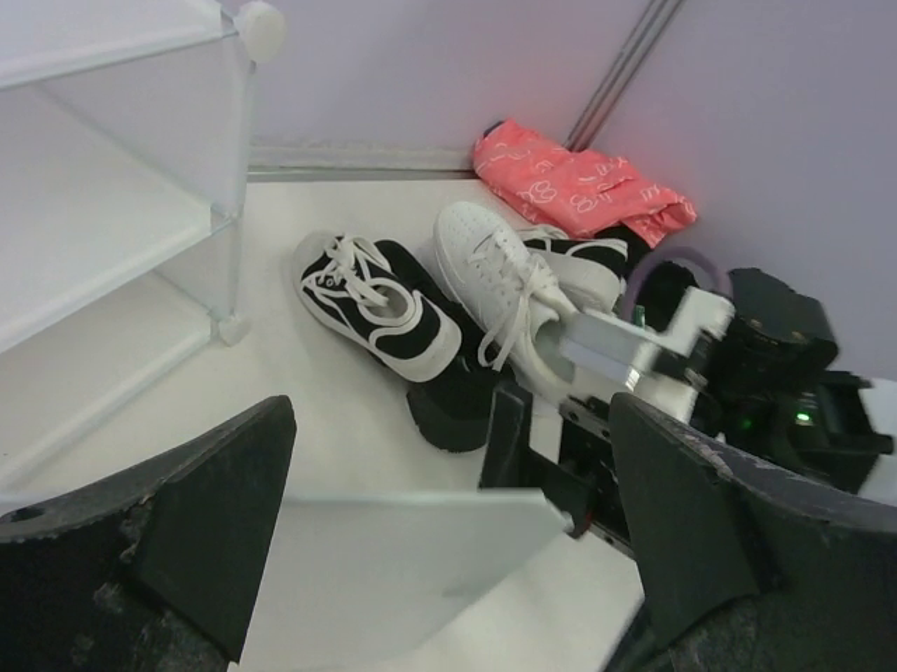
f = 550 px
> How far forward must the end effector still travel before its fingertips draw even with the low black shoe seen at (447,408)? Answer in a sentence.
In the gripper's forward direction, the gap from the tips to the low black shoe seen at (447,408) measures 0.217 m.
> Give me the side offset to the low black shoe seen at (447,408), measured from the fingertips. Answer in a sentence.
The arm's lateral step to align the jaws with the low black shoe seen at (447,408) is 0.006 m to the left.
